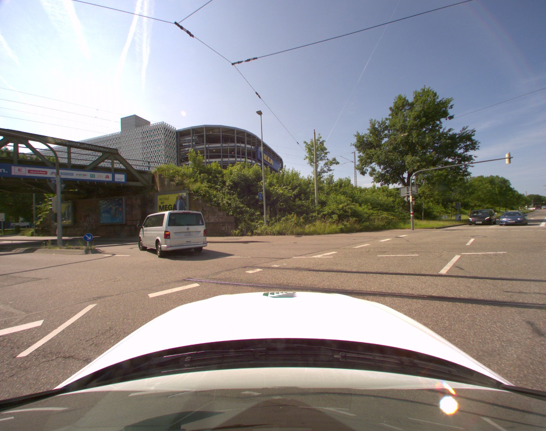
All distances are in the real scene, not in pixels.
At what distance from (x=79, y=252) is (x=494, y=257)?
17.5 meters

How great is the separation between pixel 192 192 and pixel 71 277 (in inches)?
522

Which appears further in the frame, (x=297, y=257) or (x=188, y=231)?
(x=188, y=231)

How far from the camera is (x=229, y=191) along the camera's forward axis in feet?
67.0

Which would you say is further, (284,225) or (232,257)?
(284,225)

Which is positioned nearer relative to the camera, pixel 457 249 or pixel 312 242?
pixel 457 249

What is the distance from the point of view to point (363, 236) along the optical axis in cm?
1485

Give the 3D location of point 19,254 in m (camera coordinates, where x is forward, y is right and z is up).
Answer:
(11.20, -14.12, -2.20)

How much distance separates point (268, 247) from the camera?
35.4 feet

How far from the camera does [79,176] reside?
17.7 metres

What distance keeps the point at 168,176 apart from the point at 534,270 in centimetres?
2272

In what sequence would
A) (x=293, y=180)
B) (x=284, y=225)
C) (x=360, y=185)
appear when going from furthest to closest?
(x=360, y=185)
(x=293, y=180)
(x=284, y=225)

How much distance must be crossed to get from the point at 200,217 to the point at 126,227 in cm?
1732

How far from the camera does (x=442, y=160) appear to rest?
33792 millimetres

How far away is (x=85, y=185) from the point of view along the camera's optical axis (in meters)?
19.1

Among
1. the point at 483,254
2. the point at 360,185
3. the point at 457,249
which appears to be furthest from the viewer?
the point at 360,185

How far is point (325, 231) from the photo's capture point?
16.5m

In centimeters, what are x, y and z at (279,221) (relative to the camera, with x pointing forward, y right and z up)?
(1801, 22, -64)

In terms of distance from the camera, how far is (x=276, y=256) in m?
8.03

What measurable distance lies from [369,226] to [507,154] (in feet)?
40.7

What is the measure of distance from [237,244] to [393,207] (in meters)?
23.3

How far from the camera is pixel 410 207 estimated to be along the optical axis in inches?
1374

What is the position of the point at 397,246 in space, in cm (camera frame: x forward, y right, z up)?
(955, 566, -147)
